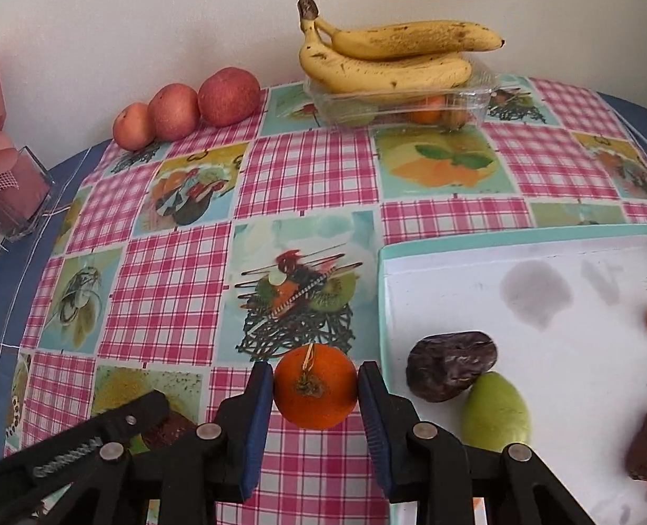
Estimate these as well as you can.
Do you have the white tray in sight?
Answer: Yep.
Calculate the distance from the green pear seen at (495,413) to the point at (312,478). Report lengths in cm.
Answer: About 10.8 centimetres, straight-line.
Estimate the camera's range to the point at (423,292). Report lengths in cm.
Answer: Its depth is about 20.1 centimetres.
